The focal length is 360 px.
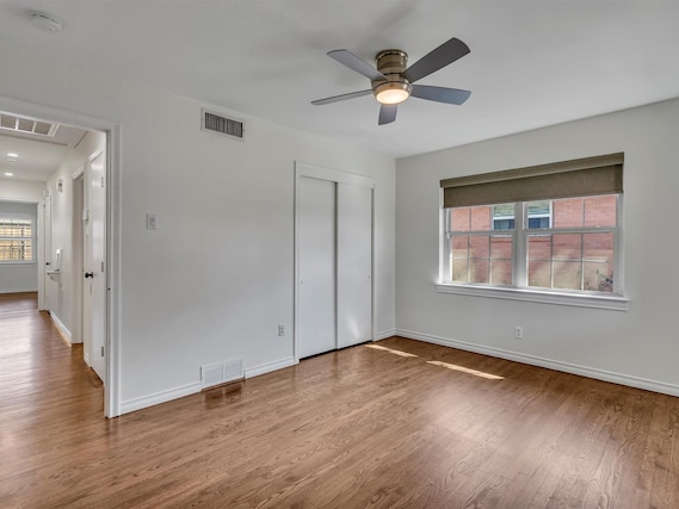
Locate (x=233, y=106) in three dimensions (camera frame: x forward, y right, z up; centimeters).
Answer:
(324, -94, 131)

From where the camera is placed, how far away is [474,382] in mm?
3314

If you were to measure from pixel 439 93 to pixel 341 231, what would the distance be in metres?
2.31

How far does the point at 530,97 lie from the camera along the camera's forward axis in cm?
292

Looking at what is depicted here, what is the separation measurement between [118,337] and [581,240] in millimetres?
4188

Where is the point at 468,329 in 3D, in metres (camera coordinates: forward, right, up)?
(4.30, 1.56, -0.90)

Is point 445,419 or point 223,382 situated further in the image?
point 223,382

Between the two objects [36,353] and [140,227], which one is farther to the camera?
[36,353]

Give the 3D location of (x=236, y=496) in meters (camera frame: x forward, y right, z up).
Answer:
(1.84, -0.51, -1.22)

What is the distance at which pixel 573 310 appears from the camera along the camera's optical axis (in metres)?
3.46

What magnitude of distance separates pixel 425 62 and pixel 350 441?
2.35 metres

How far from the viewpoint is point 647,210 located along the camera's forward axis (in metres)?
3.07

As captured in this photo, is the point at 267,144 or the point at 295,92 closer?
the point at 295,92

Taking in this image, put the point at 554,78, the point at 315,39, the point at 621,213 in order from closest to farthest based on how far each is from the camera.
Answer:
the point at 315,39 → the point at 554,78 → the point at 621,213

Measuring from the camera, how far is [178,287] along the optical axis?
3030mm

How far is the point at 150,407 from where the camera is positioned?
286 centimetres

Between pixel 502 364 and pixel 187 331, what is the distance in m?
3.15

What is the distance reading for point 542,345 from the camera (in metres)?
3.70

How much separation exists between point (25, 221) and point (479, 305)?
10746 millimetres

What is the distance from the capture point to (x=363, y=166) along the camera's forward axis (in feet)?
15.1

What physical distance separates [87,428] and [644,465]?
3.52m

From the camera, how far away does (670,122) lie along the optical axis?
2943mm

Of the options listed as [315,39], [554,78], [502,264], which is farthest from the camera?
[502,264]
